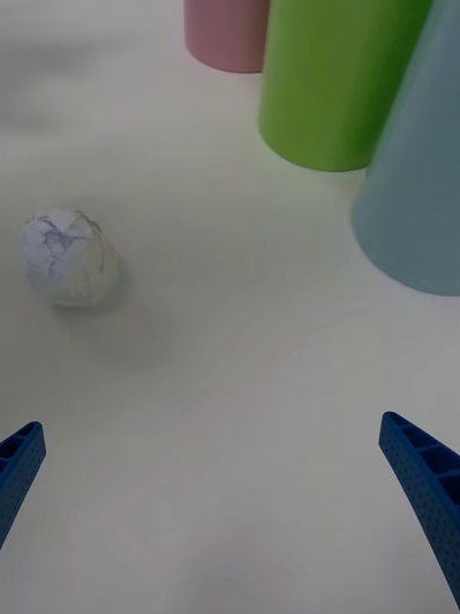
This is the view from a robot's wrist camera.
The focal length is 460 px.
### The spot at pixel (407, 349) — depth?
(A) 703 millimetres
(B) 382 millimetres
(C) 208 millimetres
B

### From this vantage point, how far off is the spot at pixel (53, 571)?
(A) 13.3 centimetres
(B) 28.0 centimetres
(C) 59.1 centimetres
B

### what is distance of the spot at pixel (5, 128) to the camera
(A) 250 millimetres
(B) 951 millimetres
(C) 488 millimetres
C

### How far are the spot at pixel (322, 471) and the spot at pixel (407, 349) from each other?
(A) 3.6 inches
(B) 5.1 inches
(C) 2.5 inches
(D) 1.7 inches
B

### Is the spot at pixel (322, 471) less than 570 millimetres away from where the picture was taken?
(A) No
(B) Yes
B

